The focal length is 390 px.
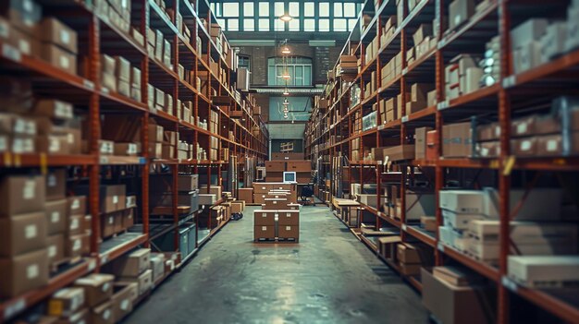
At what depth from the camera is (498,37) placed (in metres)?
3.04

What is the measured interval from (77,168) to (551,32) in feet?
18.2

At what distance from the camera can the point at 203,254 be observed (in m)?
6.42

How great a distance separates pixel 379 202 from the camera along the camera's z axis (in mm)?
6375

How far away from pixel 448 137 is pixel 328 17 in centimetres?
1950

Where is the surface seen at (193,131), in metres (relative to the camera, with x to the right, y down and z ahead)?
(-1.67, -0.53, 6.82)

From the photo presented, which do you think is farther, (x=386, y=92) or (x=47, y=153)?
(x=386, y=92)

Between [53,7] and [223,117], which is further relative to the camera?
[223,117]

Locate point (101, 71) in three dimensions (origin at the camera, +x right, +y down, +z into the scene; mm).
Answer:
(-1688, -813, 3498)

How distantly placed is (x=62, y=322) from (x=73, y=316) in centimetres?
8

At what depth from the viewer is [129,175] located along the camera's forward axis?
6.20m

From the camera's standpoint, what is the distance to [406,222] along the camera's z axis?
5.05m

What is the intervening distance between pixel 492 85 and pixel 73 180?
361 centimetres

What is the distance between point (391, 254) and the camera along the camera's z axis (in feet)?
17.6

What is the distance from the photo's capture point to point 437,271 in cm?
363

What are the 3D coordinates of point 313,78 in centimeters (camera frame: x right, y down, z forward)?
(133, -473, 2194)

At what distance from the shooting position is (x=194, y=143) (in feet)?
21.6

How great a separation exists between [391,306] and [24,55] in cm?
380

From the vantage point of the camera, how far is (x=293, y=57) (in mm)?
21828

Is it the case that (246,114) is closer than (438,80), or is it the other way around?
(438,80)

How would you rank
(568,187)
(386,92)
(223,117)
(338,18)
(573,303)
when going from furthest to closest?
1. (338,18)
2. (223,117)
3. (386,92)
4. (568,187)
5. (573,303)

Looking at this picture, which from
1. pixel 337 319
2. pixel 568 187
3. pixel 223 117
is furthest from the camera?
pixel 223 117

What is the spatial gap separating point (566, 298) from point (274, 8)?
70.1ft
